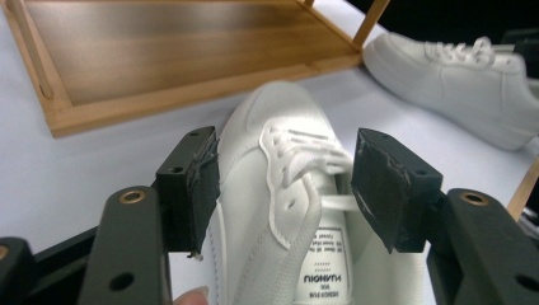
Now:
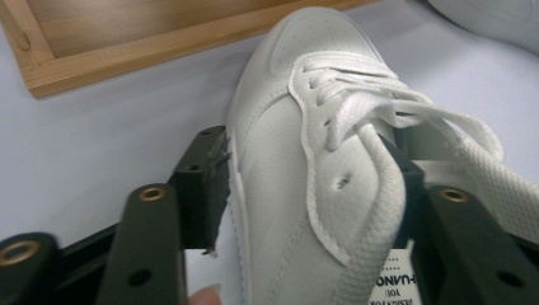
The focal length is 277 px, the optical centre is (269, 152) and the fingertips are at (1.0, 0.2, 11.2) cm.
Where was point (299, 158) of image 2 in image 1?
[265, 190]
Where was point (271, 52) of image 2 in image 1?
[247, 114]
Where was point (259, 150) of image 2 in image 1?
[236, 187]
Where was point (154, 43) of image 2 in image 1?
[153, 98]
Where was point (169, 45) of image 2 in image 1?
[165, 100]
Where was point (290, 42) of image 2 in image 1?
[262, 108]
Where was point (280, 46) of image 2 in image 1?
[254, 110]
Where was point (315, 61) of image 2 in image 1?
[279, 124]
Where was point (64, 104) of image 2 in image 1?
[77, 144]
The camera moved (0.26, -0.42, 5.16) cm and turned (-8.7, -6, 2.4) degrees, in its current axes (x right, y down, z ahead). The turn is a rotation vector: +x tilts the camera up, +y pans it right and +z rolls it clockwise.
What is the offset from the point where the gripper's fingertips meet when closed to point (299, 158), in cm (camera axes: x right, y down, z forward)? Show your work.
In image 1: (265, 190)
Lens distortion: small, but there's too little parallax to triangulate reliably
Estimated depth: about 9.6 cm
Right of the camera = (x - centre x) * depth / focal length = (299 - 269) * 9.6 / 277 = 1.0 cm
Down from the camera = (y - centre y) * depth / focal length = (158 - 152) * 9.6 / 277 = 0.2 cm
Offset = (right, down, depth) - fingertips = (1.0, 0.2, 9.6) - (1.0, 0.2, 11.2) = (0.0, 0.0, -1.6) cm
Is that point where the fingertips would close? yes
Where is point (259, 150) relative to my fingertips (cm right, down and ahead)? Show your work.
In image 1: (236, 187)
Lens distortion: small
Without the rotation = (236, 187) rotated by (8.7, 6, -2.4) degrees = (266, 145)
Parallax in x = 266 - 259 = 7 px, too small to triangulate
Estimated depth: about 12.4 cm
Right of the camera = (x - centre x) * depth / focal length = (259 - 269) * 12.4 / 277 = -0.4 cm
Down from the camera = (y - centre y) * depth / focal length = (150 - 152) * 12.4 / 277 = -0.1 cm
Offset = (right, down, depth) - fingertips = (-0.4, -0.1, 12.4) - (1.0, 0.2, 11.2) = (-1.4, -0.3, 1.2) cm
Is that point where the fingertips would close? maybe
